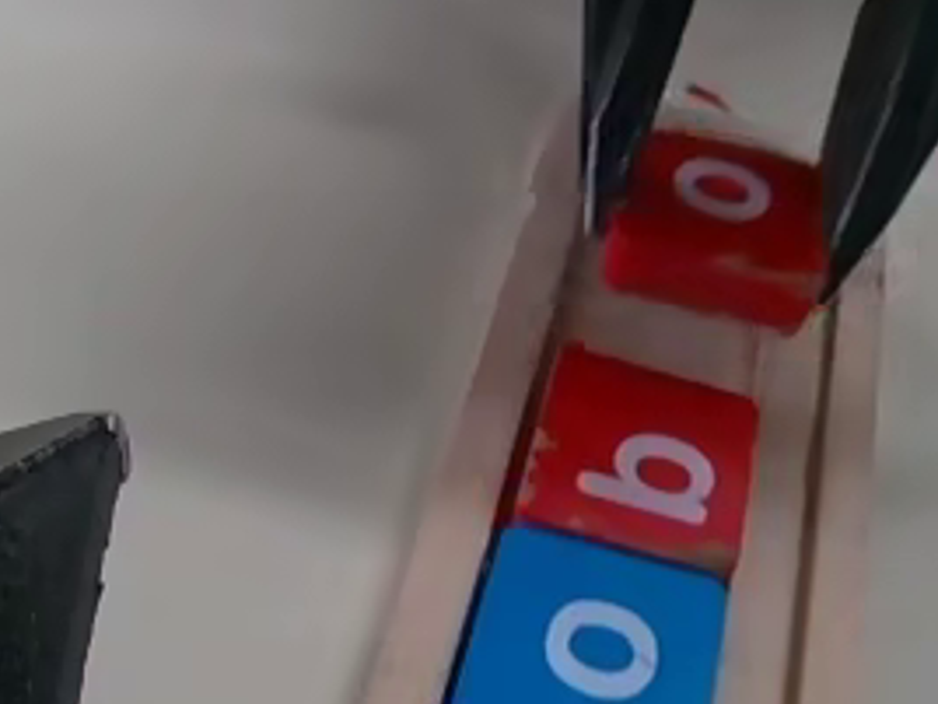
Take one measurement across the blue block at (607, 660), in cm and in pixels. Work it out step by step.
Real size ≈ 2.9 cm
Edge pixels: (474, 623), (710, 689)
Size in pixels = √((710 − 474)² + (689 − 623)²) = 245 px
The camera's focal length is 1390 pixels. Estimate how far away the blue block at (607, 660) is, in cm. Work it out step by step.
Distance from the camera = focal length × real size / size in pixels = 1390 × 2.9 / 245 = 16.5 cm
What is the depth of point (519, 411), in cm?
19.2
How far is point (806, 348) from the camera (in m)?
0.204
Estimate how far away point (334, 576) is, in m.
0.181
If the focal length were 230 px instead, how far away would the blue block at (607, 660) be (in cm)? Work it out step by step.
Distance from the camera = focal length × real size / size in pixels = 230 × 2.9 / 245 = 2.7 cm
